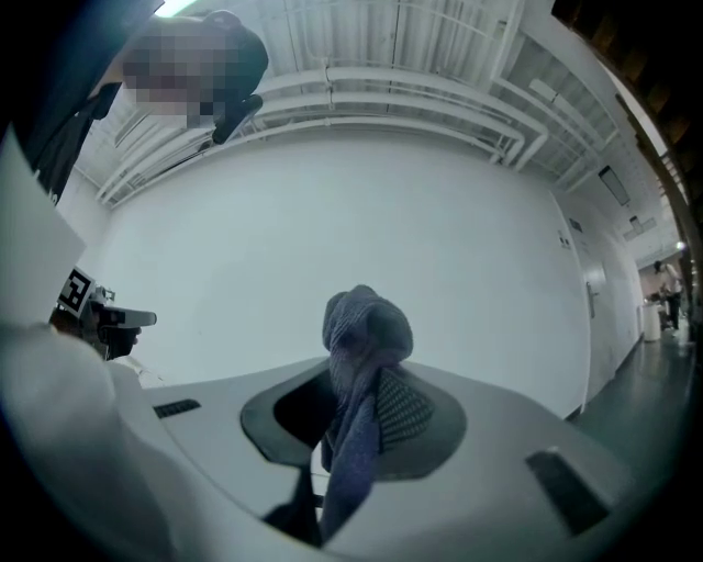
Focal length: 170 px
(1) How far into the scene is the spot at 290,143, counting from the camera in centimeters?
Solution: 105.1 cm.
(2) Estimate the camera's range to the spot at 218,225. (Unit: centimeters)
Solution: 84.2 cm.
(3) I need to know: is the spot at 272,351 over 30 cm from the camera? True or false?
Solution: True.
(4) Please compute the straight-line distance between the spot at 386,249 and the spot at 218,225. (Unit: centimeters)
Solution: 103.1 cm.
